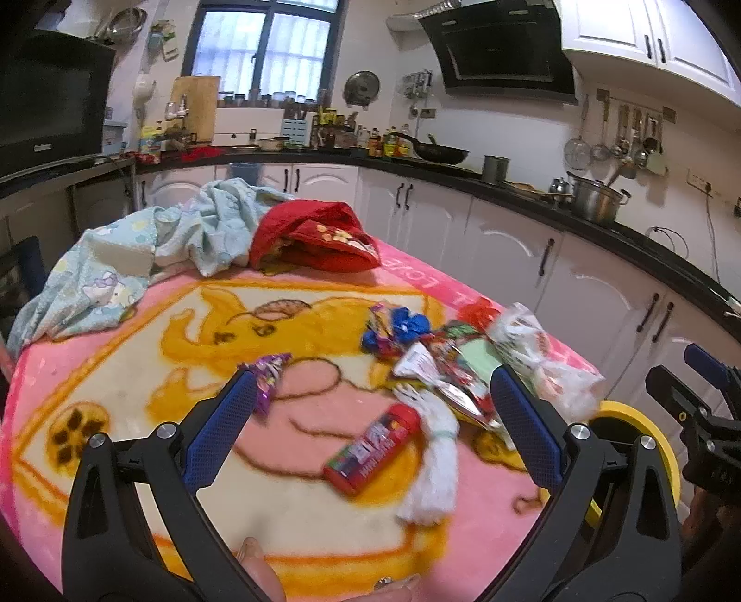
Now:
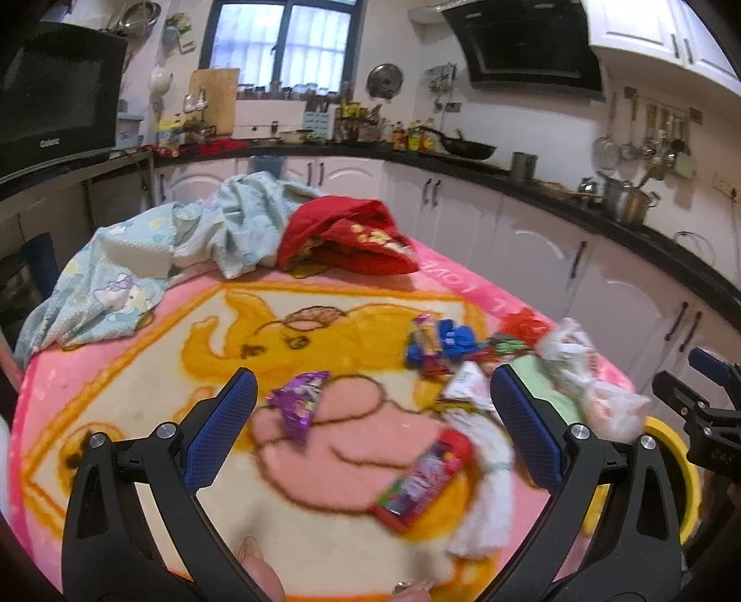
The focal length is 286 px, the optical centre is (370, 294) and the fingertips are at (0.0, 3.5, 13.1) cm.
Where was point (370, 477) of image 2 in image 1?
[324, 445]
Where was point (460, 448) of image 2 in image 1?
[408, 419]
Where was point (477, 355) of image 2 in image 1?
[425, 338]
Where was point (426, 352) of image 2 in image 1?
[380, 336]
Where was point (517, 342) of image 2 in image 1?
[468, 327]
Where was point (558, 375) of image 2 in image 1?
[508, 356]
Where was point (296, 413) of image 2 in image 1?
[259, 387]
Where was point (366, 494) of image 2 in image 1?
[319, 460]
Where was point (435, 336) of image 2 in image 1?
[388, 322]
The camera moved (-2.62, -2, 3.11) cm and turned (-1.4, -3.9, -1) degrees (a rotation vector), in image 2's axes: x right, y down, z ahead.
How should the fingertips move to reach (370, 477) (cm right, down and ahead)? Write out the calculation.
Match in image 1: (324, 445)
Lens distortion: too large to triangulate
Estimated depth ≈ 19.0 cm
Right of the camera ≈ 0.0 cm
Down from the camera ≈ 14.3 cm
From the fingertips = (right, down, depth) - fingertips = (0.0, 14.3, 19.0) - (0.0, 3.5, 13.1) = (0.0, 10.8, 5.9) cm
Between the fingers? no
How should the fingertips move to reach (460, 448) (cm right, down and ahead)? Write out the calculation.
Match in image 1: (408, 419)
Lens distortion: too large to triangulate
Estimated depth ≈ 19.0 cm
Right of the camera ≈ 7.0 cm
Down from the camera ≈ 11.9 cm
From the fingertips = (right, down, depth) - fingertips = (7.0, 11.9, 19.0) - (0.0, 3.5, 13.1) = (7.0, 8.4, 5.9) cm
Between the fingers? no
